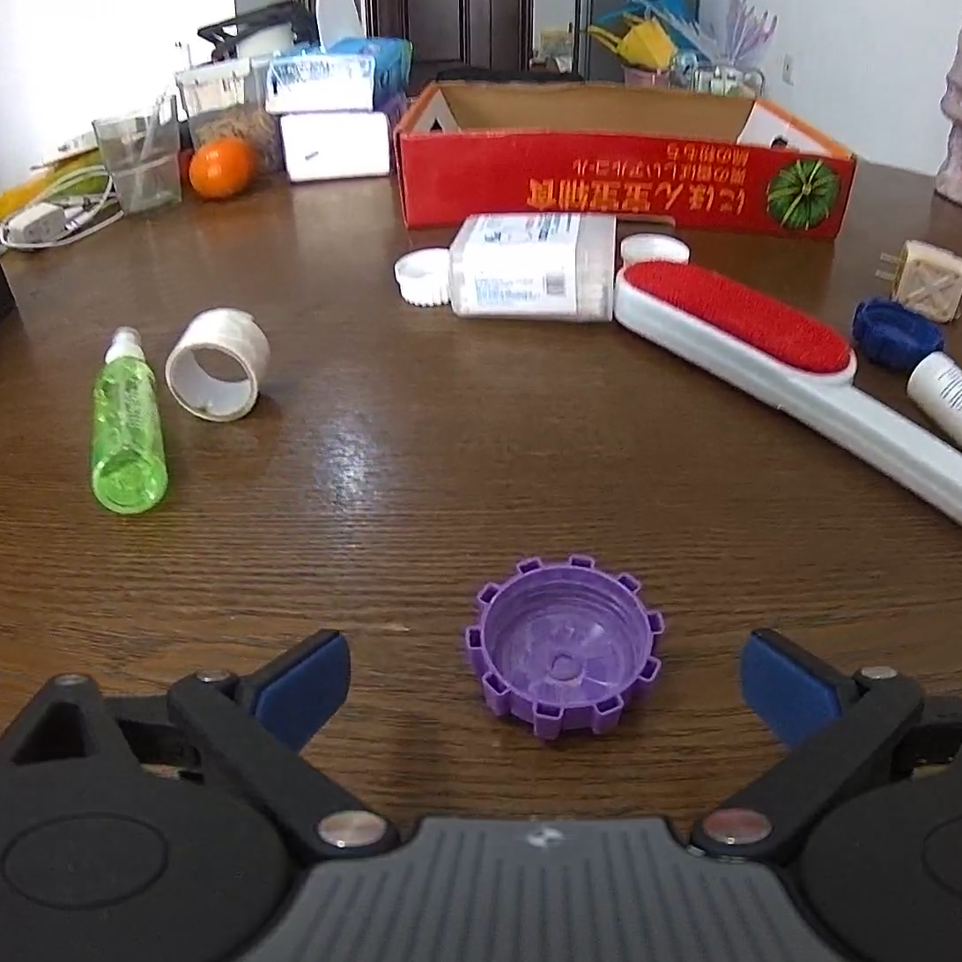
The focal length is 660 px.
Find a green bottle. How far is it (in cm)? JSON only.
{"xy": [129, 425], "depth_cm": 23.2}
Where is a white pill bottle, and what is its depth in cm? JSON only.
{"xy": [534, 267], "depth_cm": 30.9}
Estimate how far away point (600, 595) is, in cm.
19.4
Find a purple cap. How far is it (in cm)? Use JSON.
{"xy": [562, 647], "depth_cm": 18.8}
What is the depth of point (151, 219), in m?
0.488
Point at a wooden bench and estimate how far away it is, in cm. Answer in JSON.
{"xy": [393, 452], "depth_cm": 26.2}
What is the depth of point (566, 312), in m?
0.323
